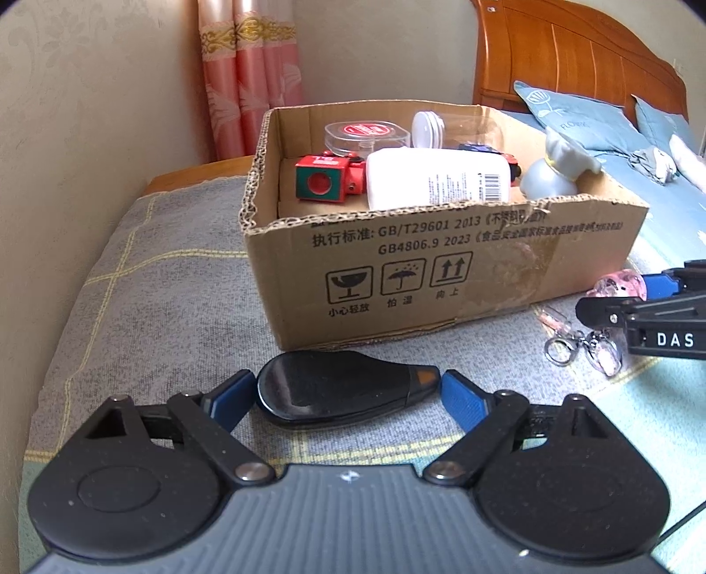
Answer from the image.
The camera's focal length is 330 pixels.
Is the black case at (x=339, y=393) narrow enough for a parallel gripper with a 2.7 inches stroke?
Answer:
Yes
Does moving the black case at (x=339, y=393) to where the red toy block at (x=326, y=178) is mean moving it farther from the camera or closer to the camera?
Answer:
Farther
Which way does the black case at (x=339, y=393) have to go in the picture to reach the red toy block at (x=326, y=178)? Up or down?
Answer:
Up
